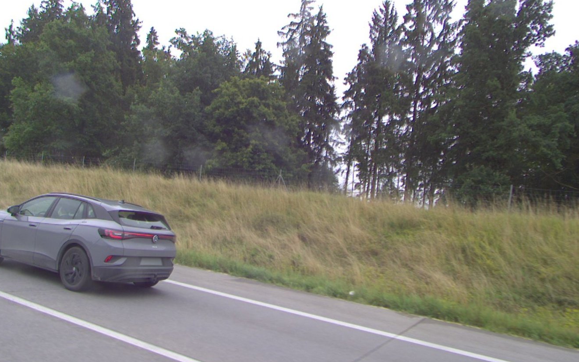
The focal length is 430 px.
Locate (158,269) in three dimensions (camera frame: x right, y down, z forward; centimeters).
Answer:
(-195, 126, 622)

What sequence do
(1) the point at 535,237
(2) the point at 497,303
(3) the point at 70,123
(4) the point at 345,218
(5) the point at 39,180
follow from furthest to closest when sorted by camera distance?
(3) the point at 70,123 > (5) the point at 39,180 > (4) the point at 345,218 > (1) the point at 535,237 > (2) the point at 497,303

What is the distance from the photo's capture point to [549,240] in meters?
15.2

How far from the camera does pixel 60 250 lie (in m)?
7.23

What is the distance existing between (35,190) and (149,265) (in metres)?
24.6

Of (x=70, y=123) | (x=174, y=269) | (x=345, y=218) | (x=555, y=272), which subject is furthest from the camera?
(x=70, y=123)

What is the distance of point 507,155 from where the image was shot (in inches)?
1250

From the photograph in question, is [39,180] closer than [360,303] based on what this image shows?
No

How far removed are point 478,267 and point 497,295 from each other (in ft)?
5.54

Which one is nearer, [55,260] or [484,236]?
[55,260]

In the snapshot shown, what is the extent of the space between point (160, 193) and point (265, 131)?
10.4 metres

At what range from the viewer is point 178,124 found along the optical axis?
30.5 metres

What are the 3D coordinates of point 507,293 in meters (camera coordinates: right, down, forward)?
(6.41, 3.21, 12.86)

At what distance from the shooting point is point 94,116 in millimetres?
48025

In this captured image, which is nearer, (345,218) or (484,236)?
(484,236)

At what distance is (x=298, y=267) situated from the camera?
51.0ft

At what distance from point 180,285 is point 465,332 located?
18.9ft

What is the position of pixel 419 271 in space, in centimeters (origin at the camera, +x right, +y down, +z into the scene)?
(432, 292, 1440)

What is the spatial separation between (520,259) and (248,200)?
1170 centimetres

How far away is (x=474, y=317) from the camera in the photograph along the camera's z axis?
1036cm

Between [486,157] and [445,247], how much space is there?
66.1 ft

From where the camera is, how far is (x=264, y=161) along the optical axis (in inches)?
1234

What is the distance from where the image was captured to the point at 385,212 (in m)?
18.3
